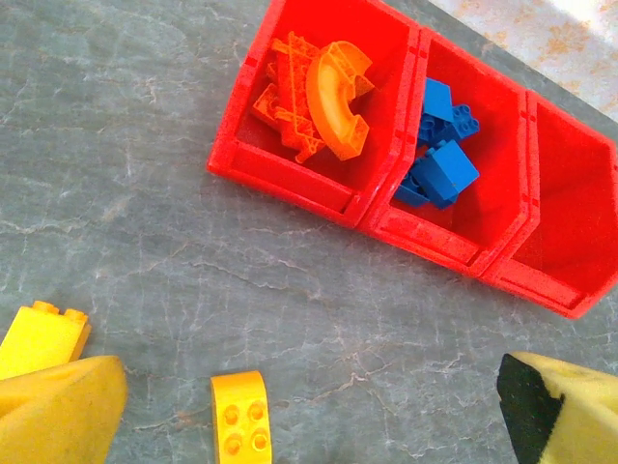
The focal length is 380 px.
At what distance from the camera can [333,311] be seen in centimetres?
29.5

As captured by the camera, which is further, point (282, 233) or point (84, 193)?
point (282, 233)

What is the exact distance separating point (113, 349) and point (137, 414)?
0.042 metres

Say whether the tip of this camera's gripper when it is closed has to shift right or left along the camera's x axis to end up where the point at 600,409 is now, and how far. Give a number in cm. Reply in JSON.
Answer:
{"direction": "right", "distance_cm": 4.8}

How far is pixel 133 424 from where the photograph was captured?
0.224 meters

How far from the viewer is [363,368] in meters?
0.290

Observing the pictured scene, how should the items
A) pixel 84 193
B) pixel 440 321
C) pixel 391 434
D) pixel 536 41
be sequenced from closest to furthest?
pixel 84 193, pixel 391 434, pixel 440 321, pixel 536 41

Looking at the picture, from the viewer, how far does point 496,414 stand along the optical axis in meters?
0.324

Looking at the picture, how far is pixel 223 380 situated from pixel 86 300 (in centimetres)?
9.9

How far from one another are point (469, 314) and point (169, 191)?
0.279 metres

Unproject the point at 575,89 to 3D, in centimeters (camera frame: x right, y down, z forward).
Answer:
(40.2, -21.2, 55.6)

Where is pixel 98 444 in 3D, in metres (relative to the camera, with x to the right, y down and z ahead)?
(-0.047, 0.048, 0.085)

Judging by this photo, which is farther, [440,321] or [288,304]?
[440,321]

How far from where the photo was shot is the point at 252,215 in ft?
0.967

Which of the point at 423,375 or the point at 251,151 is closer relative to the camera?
the point at 251,151

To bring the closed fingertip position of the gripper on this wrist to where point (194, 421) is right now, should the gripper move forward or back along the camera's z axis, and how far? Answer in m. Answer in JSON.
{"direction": "forward", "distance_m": 0.143}

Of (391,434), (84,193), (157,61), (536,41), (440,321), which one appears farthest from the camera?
(536,41)

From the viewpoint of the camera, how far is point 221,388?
0.235 m

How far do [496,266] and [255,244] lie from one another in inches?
7.87

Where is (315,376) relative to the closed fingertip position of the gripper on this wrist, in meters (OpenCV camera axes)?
(0.007, 0.069, 0.181)

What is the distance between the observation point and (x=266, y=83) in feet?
1.068

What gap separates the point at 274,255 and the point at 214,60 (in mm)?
178

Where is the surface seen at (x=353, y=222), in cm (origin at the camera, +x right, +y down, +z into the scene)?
(3.8, -0.8, 28.8)

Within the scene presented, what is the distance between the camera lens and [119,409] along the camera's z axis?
9.4cm

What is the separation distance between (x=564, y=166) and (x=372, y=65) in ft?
0.791

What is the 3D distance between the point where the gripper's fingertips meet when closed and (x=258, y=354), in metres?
0.181

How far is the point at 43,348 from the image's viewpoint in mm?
193
